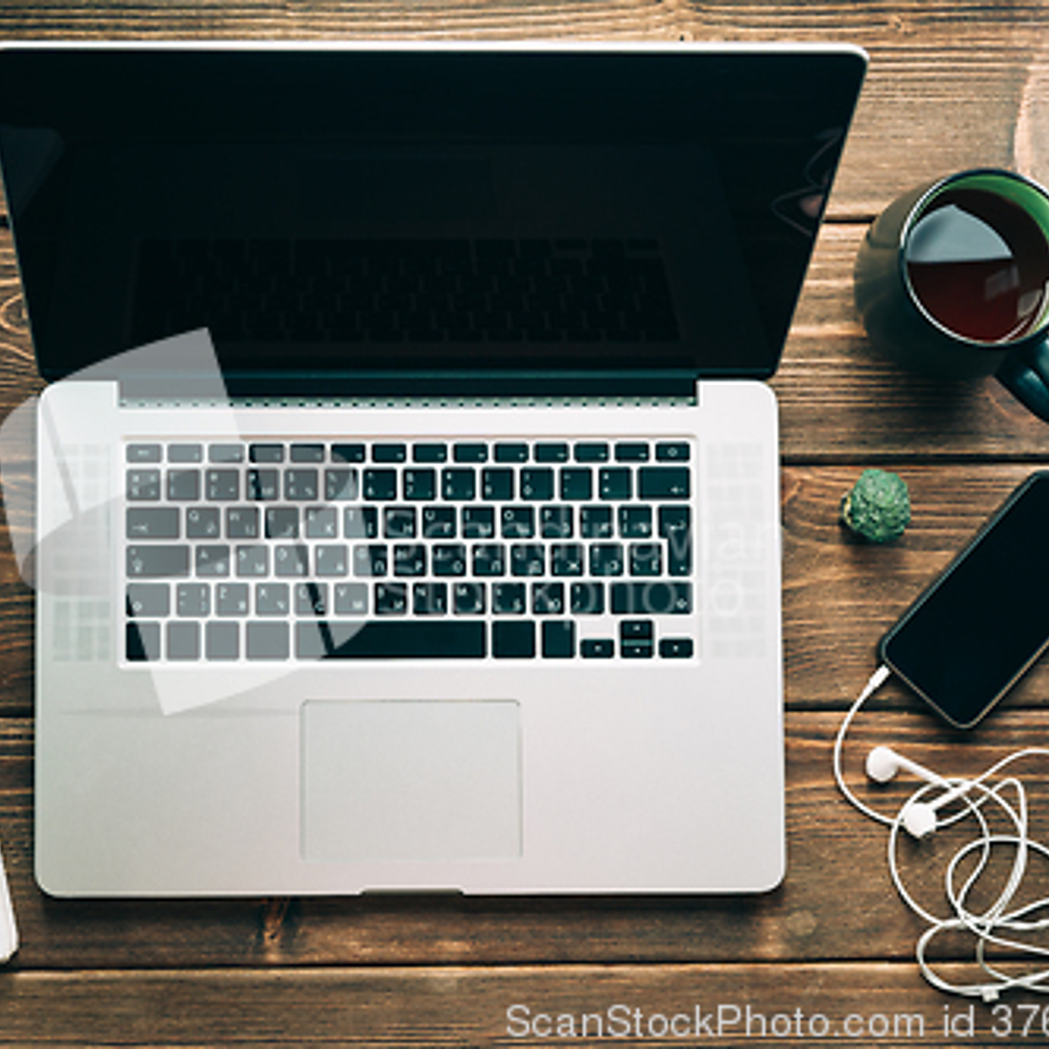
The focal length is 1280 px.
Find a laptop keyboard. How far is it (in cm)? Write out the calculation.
Location: (407, 552)
Edge pixels: (124, 552), (691, 546)
Apparent span = sqrt((691 - 124)^2 + (552 - 546)^2) = 567 px
Actual span: about 26.1 cm
Depth = focal length * actual span / apparent span = 1280 * 26.1 / 567 = 58.9 cm
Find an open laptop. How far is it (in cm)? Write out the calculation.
Location: (414, 458)
Edge pixels: (370, 886), (452, 48)
Apparent span = sqrt((452 - 370)^2 + (886 - 48)^2) = 842 px
Actual span: about 38.5 cm
Depth = focal length * actual span / apparent span = 1280 * 38.5 / 842 = 58.5 cm
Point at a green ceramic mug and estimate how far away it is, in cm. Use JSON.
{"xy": [978, 288], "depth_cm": 60.1}
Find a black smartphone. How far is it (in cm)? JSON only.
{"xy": [1003, 600], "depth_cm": 61.4}
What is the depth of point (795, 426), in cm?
63.4
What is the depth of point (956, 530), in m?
0.628
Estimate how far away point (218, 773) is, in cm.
58.7
